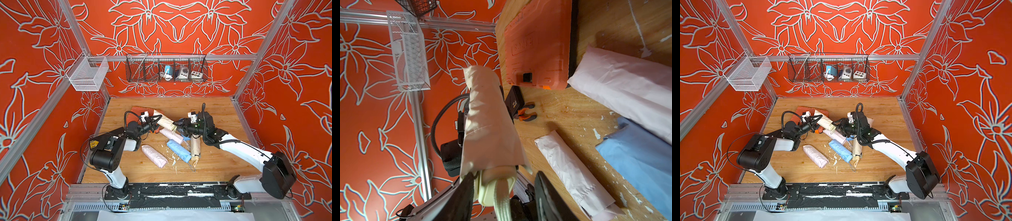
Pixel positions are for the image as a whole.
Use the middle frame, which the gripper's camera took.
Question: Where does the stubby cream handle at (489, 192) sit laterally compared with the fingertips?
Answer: left: 1.3 cm

